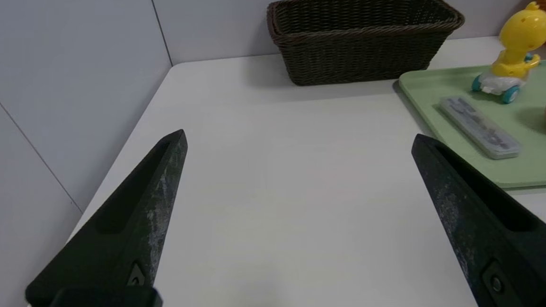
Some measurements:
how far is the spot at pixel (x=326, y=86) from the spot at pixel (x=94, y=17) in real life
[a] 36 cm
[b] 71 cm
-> a
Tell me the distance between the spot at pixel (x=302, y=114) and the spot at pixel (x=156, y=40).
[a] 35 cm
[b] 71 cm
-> a
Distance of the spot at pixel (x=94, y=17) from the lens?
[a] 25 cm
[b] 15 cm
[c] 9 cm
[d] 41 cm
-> d
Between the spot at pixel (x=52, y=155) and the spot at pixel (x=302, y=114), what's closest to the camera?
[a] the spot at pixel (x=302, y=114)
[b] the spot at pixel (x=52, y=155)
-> b
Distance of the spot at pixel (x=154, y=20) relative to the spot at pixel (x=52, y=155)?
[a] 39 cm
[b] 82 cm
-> a
